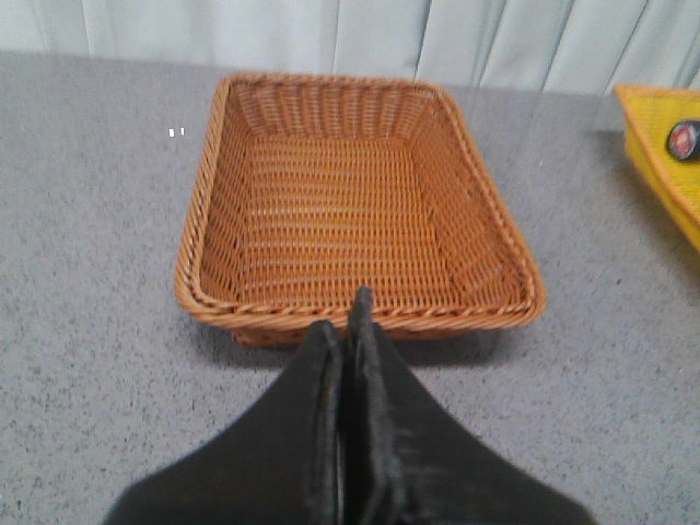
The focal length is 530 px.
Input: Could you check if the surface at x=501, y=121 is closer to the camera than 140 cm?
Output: yep
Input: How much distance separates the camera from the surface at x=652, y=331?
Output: approx. 43.4 cm
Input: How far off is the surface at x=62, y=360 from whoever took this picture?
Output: approx. 35.8 cm
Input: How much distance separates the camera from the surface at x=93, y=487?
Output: approx. 30.0 cm
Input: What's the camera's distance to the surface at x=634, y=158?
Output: approx. 59.9 cm
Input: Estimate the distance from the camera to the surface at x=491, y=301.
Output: approx. 39.5 cm
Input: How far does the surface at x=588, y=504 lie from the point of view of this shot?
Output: approx. 32.2 cm
